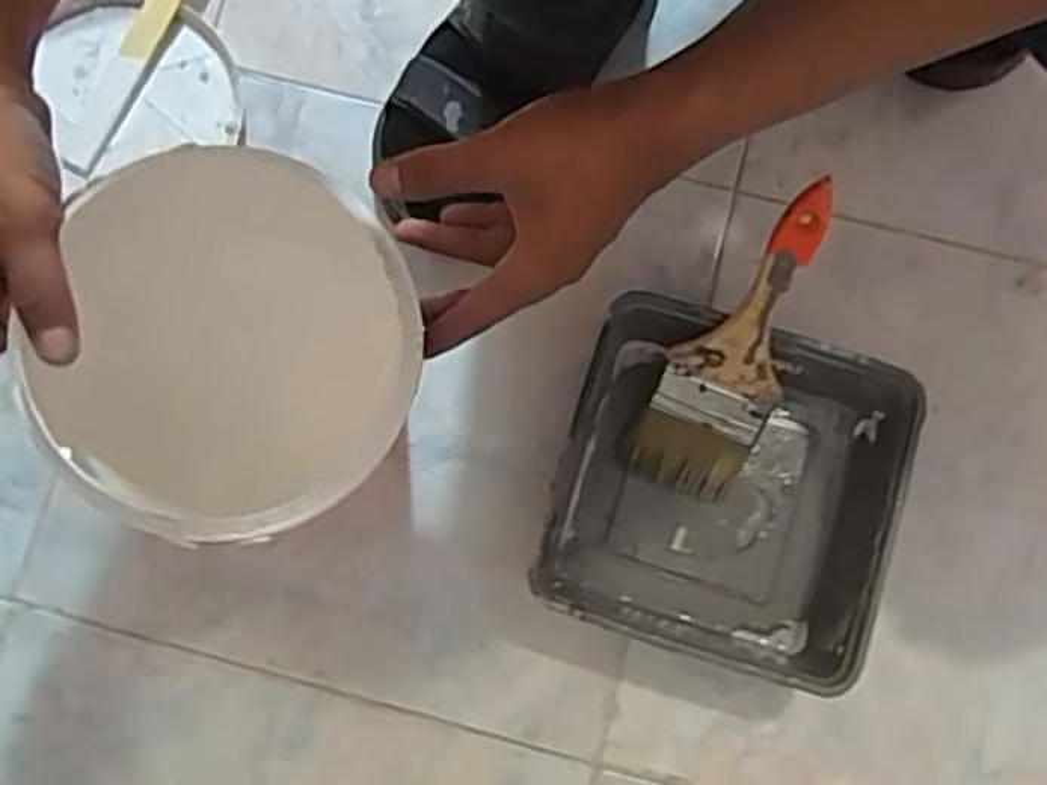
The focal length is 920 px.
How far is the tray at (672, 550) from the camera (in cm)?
57.4
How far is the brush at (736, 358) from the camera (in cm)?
55.4
